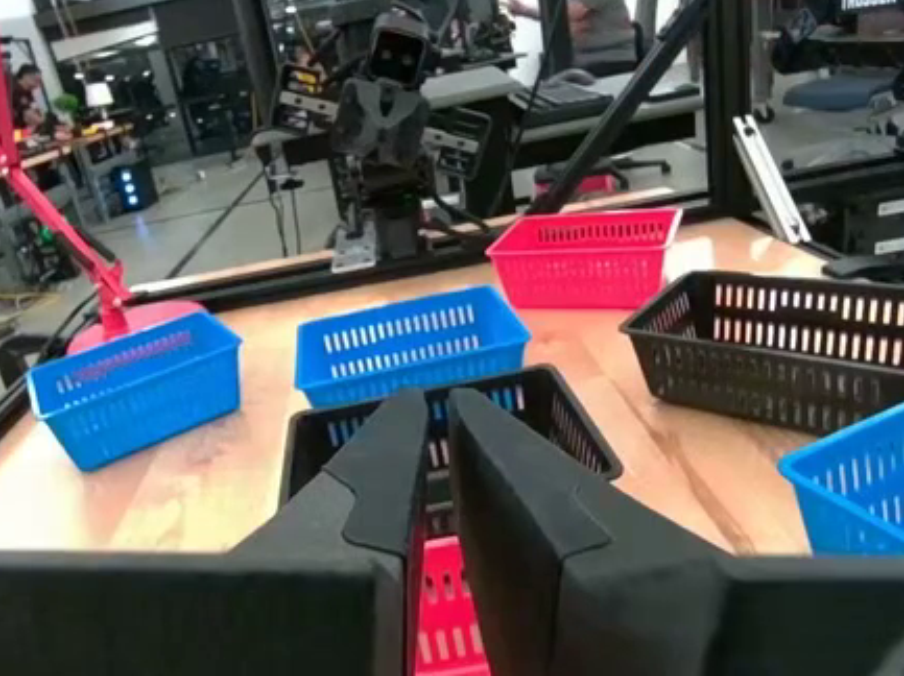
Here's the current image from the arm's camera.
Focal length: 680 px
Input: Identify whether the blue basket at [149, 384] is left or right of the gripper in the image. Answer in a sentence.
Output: Aligning the TCP with the blue basket at [149, 384] requires a shift to the left.
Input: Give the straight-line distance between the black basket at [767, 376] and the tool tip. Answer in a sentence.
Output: The gap between the jaw tips and the black basket at [767, 376] is about 13.0 in.
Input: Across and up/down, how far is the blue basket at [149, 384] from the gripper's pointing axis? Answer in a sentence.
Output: The alignment correction needed for the blue basket at [149, 384] in the tool frame is 6.8 in to the left and 6.5 in down.
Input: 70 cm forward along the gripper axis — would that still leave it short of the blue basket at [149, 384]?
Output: nope
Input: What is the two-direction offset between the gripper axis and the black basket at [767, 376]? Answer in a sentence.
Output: To line the gripper up with the black basket at [767, 376] in its own frame, it should move 8.1 in to the right and 4.1 in down.
